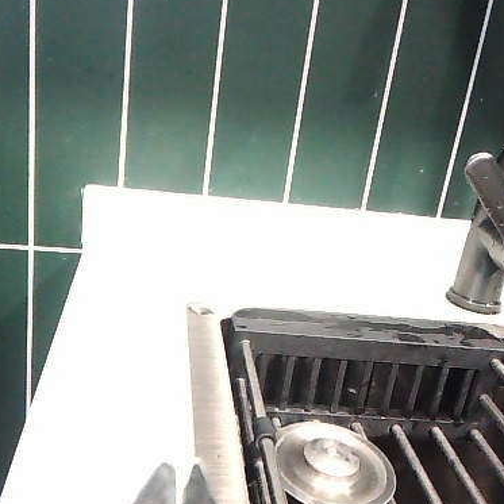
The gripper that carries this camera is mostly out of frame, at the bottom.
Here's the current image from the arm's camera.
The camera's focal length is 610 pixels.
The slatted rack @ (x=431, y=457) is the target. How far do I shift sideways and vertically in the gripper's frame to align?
Shift 15.2 cm to the right and 29.0 cm down.
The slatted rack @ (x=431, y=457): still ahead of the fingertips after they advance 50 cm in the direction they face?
nope
